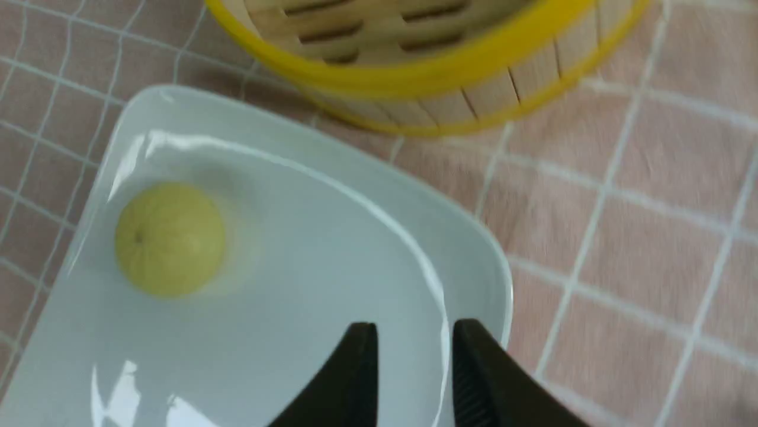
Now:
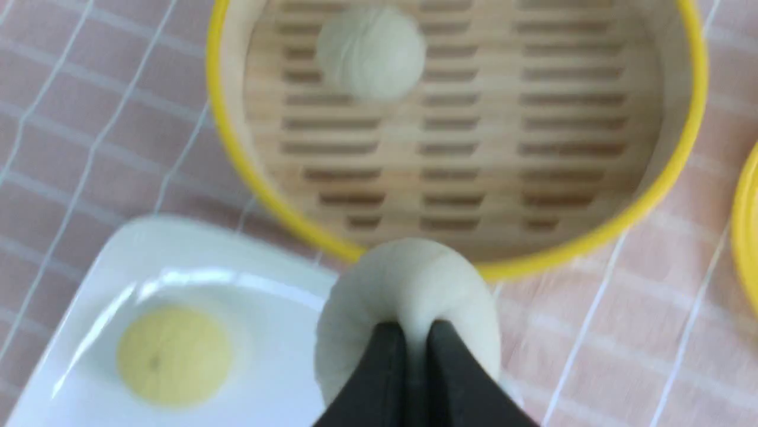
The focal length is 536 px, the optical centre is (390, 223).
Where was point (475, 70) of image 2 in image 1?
out of view
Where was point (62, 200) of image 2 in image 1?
[100, 96]
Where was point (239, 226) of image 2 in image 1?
[241, 95]
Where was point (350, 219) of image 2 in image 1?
[330, 57]
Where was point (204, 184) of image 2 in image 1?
[210, 58]
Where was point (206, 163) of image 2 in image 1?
[213, 37]
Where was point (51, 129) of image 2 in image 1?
[91, 30]
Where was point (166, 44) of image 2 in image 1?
out of view
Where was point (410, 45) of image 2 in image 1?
out of view
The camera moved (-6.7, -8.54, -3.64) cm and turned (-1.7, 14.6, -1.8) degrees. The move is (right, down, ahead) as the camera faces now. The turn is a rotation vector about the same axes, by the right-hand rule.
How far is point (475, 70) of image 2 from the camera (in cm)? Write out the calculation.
Match in image 1: out of view, so can't triangulate
Depth ≈ 27.4 cm
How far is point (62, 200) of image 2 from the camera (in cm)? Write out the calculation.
Match in image 1: (100, 96)
Lens distortion: small
Without the rotation = (100, 96) rotated by (1.7, -14.6, 1.8) degrees = (-108, 38)
Disparity in x = -108 − 62 = -170 px
Pixels from centre = -108 − 390 = -498 px
Depth = (focal length × move right − pixels from centre × move ahead) / disparity = (536 × (-6.7) − (-498) × (-3.64)) / (-170) = (-3591.2 − 1812.72) / (-170) = -5403.92 / (-170) = 31.8 cm
